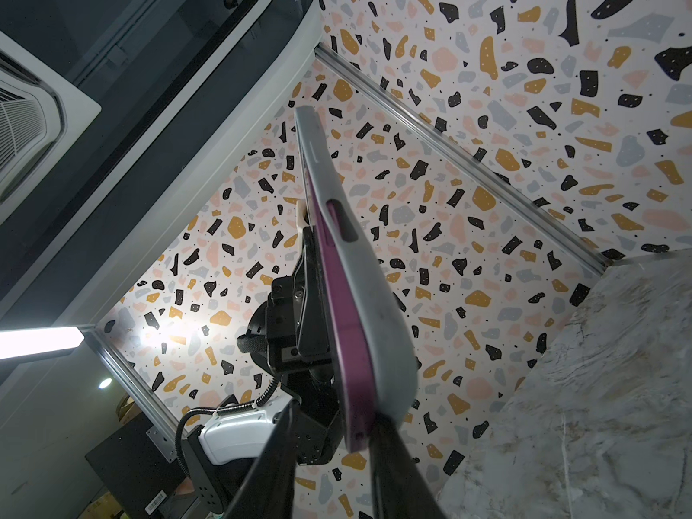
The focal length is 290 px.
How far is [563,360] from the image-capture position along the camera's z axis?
614 mm

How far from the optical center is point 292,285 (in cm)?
23.2

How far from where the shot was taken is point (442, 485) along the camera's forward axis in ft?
2.362

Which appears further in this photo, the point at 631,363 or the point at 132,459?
the point at 132,459

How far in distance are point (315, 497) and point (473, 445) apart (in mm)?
412

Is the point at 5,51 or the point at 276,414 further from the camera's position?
the point at 5,51

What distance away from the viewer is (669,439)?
37.2 cm

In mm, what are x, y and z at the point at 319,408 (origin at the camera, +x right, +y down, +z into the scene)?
(-27, 141, 295)

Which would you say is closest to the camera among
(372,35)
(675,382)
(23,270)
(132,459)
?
(675,382)

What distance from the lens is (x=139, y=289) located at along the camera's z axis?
0.858 meters

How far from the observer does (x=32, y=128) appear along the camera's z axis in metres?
1.332

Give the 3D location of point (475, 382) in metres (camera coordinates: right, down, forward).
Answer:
(0.324, 0.289, 0.751)

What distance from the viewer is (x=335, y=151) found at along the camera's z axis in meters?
0.872

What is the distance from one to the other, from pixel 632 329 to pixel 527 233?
0.318m

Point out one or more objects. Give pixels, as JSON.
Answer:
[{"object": "grey phone case", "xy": [374, 292]}]

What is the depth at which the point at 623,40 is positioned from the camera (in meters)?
0.409

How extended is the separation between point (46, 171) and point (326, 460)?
2107mm

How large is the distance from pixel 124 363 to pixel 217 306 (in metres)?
0.293
